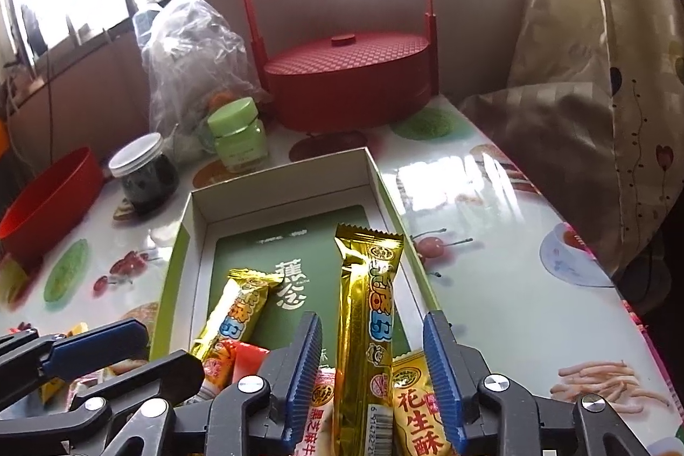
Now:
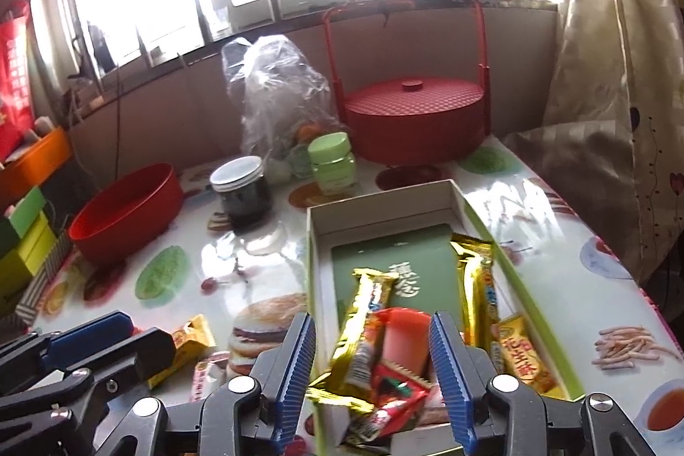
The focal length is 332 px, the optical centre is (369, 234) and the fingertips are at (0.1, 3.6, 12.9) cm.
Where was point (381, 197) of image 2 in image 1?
[274, 174]
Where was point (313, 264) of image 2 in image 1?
[183, 263]
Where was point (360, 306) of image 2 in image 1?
[211, 326]
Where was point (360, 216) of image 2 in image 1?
[251, 198]
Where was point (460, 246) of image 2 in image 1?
[345, 246]
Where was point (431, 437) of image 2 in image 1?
out of view
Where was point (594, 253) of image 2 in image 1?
[560, 249]
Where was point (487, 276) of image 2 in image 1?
[377, 295]
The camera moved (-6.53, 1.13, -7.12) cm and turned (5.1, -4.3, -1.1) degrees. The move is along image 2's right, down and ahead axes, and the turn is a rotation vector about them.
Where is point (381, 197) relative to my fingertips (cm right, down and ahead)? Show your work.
In image 1: (274, 174)
Lens distortion: small
Corrected for the turn = (274, 174) rotated by (-5.1, 4.3, 1.1) degrees = (302, 203)
Shift in x = 302 - 381 = -79 px
Pixels from centre = 302 - 369 = -67 px
Depth = (focal length · move right - pixels from centre · move ahead) / shift = (332 · (-6.53) - (-67) · (-7.12)) / (-79) = (-2167.96 - 477.04) / (-79) = -2645 / (-79) = 33.5 cm
Right of the camera = (x - centre x) · depth / focal length = (381 - 369) · 33.5 / 332 = 1.2 cm
Down from the camera = (y - centre y) · depth / focal length = (197 - 234) · 33.5 / 332 = -3.7 cm
From the fingertips = (right, down, depth) - fingertips = (1.2, -3.7, 33.5) - (0.1, 3.6, 12.9) = (1.1, -7.3, 20.6) cm
Would closing now pinch that exact spot? no
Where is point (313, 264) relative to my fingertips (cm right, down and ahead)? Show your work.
In image 1: (183, 263)
Lens distortion: too large to triangulate
Estimated depth ≈ 27.8 cm
Right of the camera = (x - centre x) · depth / focal length = (313 - 369) · 27.8 / 332 = -4.7 cm
Down from the camera = (y - centre y) · depth / focal length = (264 - 234) · 27.8 / 332 = 2.5 cm
From the fingertips = (right, down, depth) - fingertips = (-4.7, 2.5, 27.8) - (0.1, 3.6, 12.9) = (-4.8, -1.1, 14.9) cm
Would closing now pinch that exact spot? no
